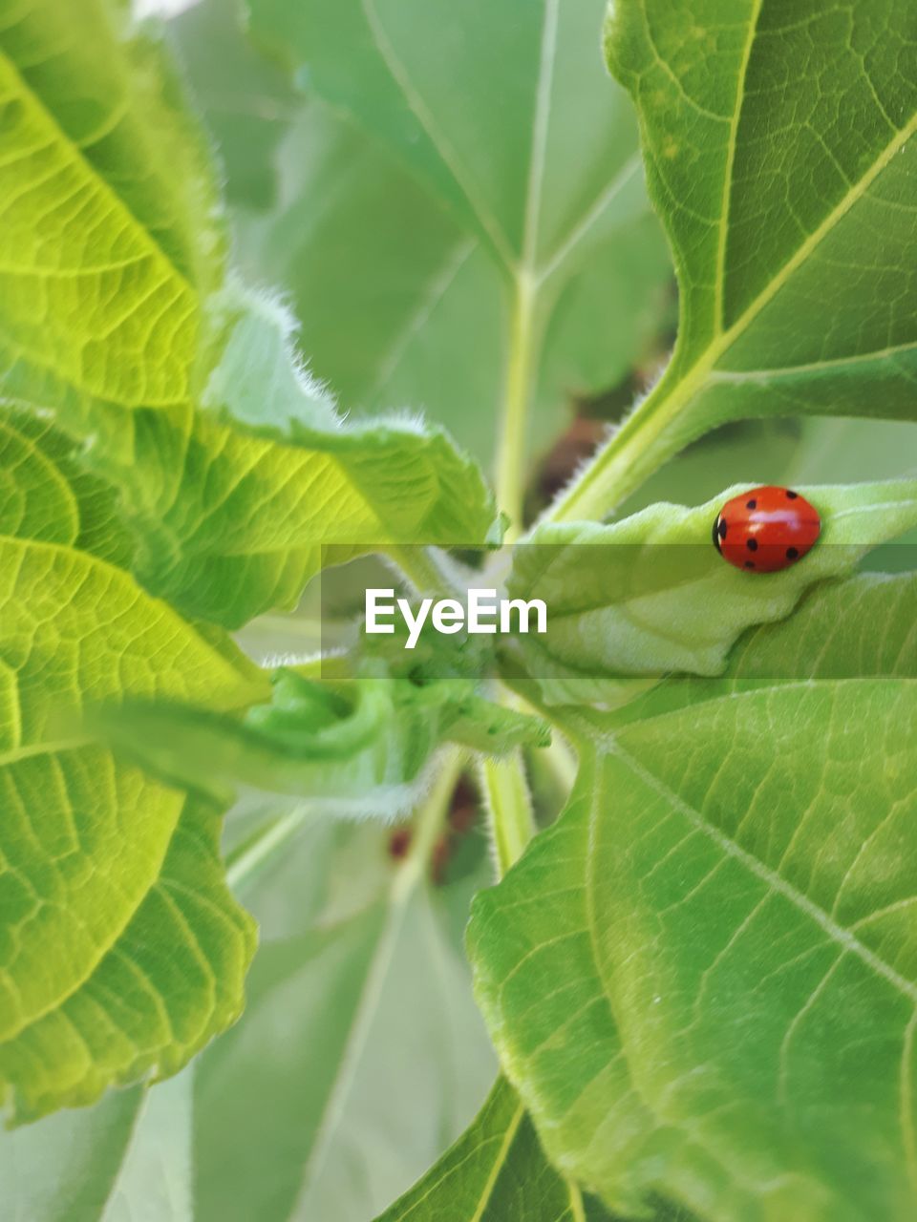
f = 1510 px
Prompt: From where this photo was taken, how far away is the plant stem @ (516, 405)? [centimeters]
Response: 14.7

